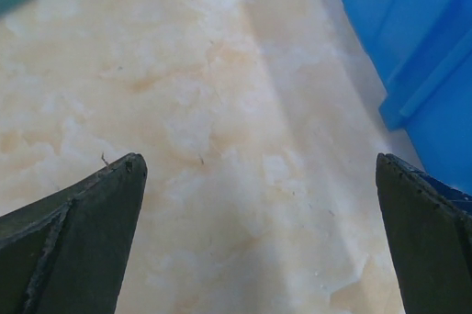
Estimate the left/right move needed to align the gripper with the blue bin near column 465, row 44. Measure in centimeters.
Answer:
Roughly 7.8 cm to the right for the blue bin near column 465, row 44.
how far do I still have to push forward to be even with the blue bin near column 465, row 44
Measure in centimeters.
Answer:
Still 3.5 cm.
